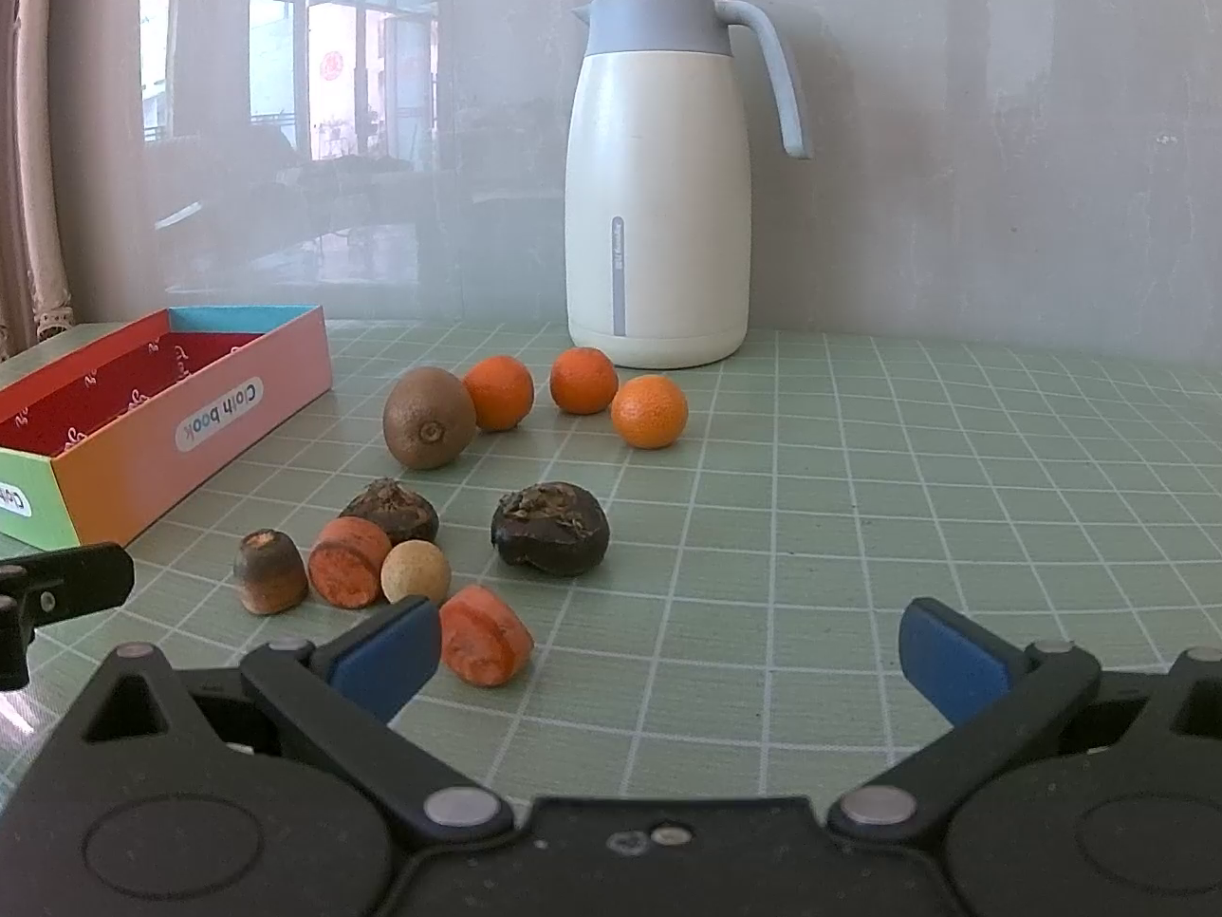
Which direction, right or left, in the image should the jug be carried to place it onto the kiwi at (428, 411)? left
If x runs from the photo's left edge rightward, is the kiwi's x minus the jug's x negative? yes
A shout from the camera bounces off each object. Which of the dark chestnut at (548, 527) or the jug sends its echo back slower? the jug
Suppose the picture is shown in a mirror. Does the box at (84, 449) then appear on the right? yes
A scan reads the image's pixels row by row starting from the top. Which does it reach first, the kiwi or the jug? the jug
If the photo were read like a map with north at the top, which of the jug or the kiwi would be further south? the kiwi
